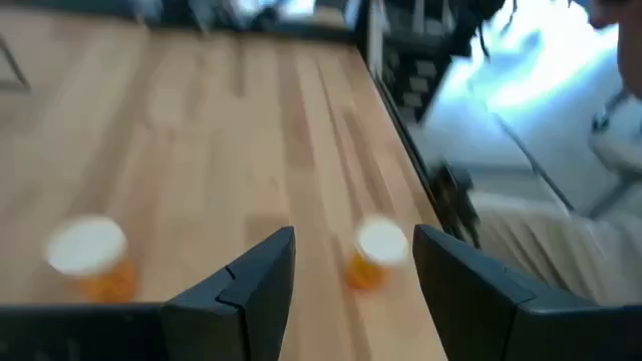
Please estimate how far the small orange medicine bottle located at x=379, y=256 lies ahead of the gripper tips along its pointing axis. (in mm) 135
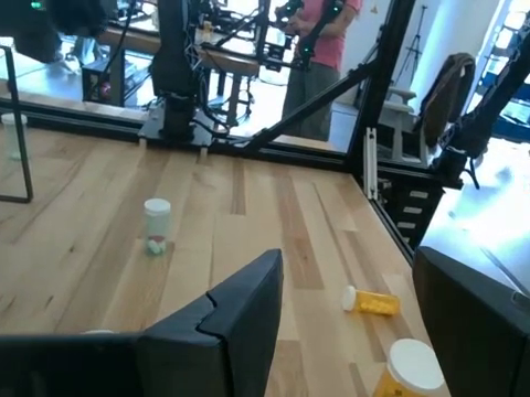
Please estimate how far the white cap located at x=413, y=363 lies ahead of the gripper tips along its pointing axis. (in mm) 122
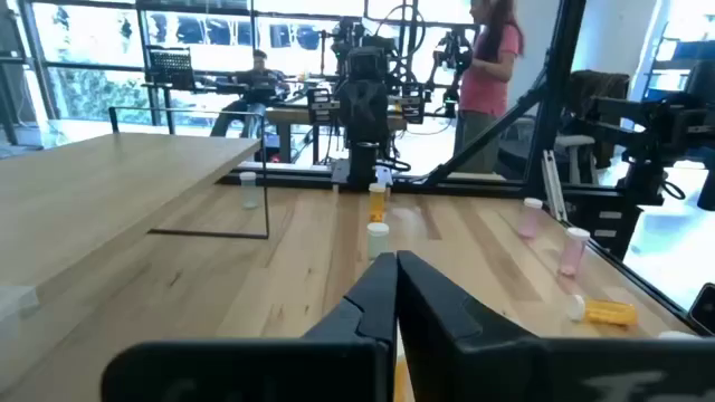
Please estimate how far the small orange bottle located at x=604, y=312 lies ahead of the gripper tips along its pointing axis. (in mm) 228
